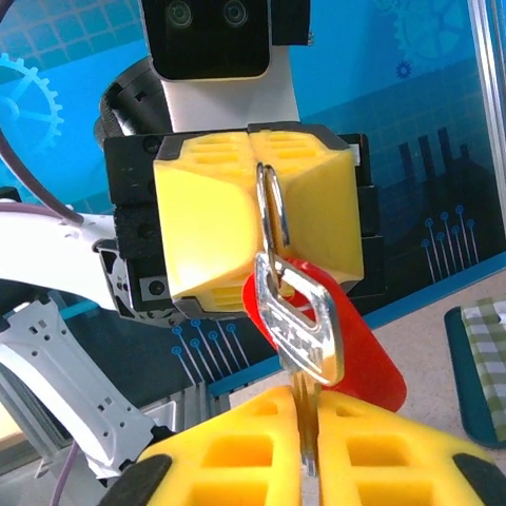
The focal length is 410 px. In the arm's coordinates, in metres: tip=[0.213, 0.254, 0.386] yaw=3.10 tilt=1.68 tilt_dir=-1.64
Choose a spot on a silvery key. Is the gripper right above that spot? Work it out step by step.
Silvery key: at (300, 322)
Spot straight below the gripper: (310, 410)
Offset right in the picture ≈ 0.006 m (measured in the arm's xy plane; from this camera angle, the point appears left of the landing spot)
Offset up in the picture ≈ -0.012 m (measured in the arm's xy plane; from this camera angle, the point appears above the landing spot)
Picture right, in the arm's axes = (cos(yaw), sin(yaw)) = (cos(3.10), sin(3.10)) = (-0.999, 0.042)
Picture up, in the arm's axes = (-sin(yaw), cos(yaw)) = (-0.042, -0.999)
Move = offset right * picture right + offset up * picture up = 0.006 * (-0.999, 0.042) + (-0.012) * (-0.042, -0.999) = (-0.005, 0.012) m
New position = tip + move = (0.213, 0.254) + (-0.005, 0.012) = (0.208, 0.266) m
Length of the move = sqrt((-0.005)^2 + 0.012^2) = 0.013 m
Lined up (within 0.02 m)? 0.013 < 0.02, so yes
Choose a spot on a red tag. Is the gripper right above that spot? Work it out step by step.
Red tag: at (361, 353)
Spot straight below the gripper: (310, 410)
Offset right in the picture ≈ 0.014 m
Offset up in the picture ≈ 0.007 m
Picture right, in the arm's axes = (cos(yaw), sin(yaw)) = (cos(3.10), sin(3.10)) = (-0.999, 0.042)
Picture up, in the arm's axes = (-sin(yaw), cos(yaw)) = (-0.042, -0.999)
Move = offset right * picture right + offset up * picture up = 0.014 * (-0.999, 0.042) + 0.007 * (-0.042, -0.999) = (-0.014, -0.006) m
New position = tip + move = (0.213, 0.254) + (-0.014, -0.006) = (0.199, 0.248) m
Length of the move = sqrt((-0.014)^2 + (-0.006)^2) = 0.015 m
Lined up (within 0.02 m)? 0.015 < 0.02, so yes
